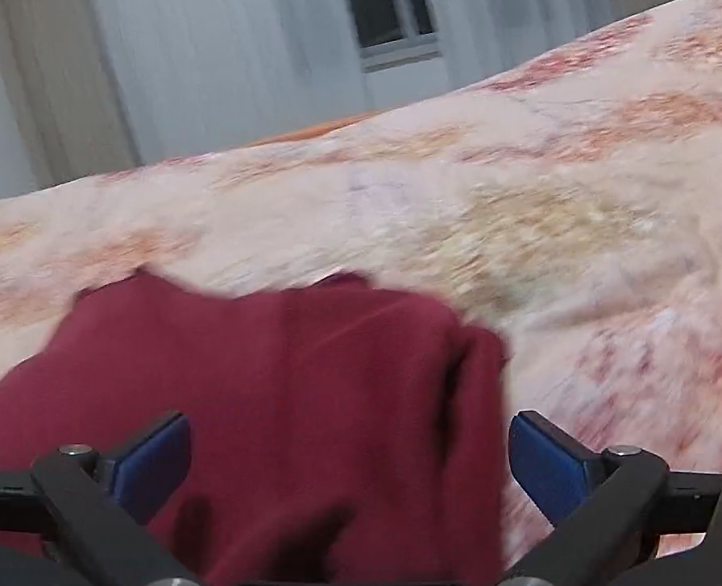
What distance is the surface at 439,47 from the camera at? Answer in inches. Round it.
103 in

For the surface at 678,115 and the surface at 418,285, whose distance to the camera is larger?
the surface at 678,115

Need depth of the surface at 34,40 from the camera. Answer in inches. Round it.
97 in

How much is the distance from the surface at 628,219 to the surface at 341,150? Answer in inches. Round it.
16 in

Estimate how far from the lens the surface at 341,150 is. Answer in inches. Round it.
26 in

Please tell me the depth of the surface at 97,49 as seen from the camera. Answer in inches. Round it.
99 in

